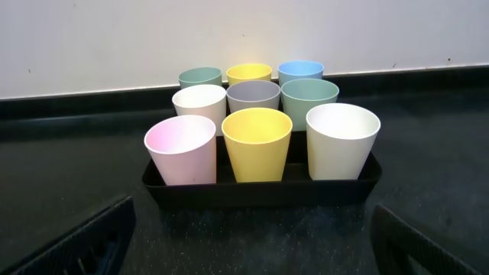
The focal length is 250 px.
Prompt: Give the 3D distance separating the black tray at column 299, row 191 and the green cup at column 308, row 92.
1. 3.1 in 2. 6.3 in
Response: 2.

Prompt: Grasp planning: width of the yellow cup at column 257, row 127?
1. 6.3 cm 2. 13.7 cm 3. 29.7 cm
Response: 1.

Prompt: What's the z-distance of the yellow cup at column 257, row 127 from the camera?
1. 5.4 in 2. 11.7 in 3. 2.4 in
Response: 2.

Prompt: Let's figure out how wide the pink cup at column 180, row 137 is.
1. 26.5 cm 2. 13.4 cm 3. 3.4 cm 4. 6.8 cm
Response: 4.

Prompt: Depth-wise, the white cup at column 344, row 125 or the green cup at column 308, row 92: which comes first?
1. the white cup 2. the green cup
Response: 1.

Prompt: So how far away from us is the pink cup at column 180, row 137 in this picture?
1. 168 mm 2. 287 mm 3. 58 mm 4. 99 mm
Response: 2.

